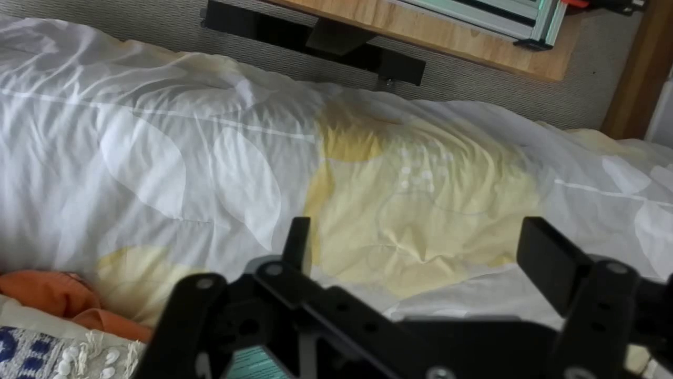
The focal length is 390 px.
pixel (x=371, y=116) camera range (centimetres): 68.5
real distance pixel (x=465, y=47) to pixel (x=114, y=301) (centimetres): 66.0
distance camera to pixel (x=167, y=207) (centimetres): 57.0
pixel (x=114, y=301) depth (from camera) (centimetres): 60.4
